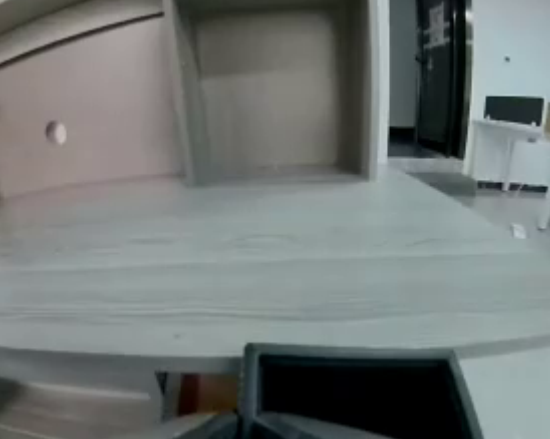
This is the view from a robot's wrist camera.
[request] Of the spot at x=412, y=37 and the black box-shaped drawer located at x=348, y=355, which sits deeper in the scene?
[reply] the spot at x=412, y=37
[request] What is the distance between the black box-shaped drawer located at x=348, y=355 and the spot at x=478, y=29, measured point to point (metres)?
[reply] 3.832 m
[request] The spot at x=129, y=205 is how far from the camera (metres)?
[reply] 0.357 m
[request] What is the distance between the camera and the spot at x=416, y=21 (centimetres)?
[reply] 328.0 cm
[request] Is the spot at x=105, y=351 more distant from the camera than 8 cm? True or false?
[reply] true
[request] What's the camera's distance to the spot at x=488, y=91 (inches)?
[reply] 111.6 in
